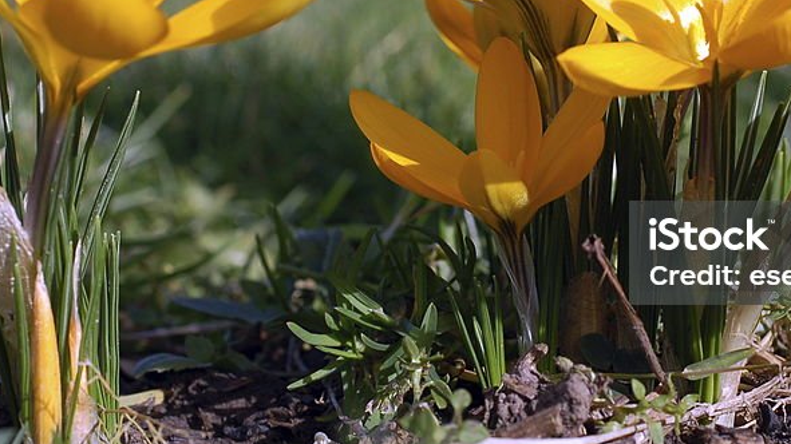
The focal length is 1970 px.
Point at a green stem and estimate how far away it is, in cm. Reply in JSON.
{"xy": [44, 174], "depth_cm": 28.0}
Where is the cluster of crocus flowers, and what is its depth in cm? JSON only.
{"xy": [754, 3], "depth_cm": 28.7}
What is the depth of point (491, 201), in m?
0.287
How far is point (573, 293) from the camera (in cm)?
31.1
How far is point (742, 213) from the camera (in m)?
0.300
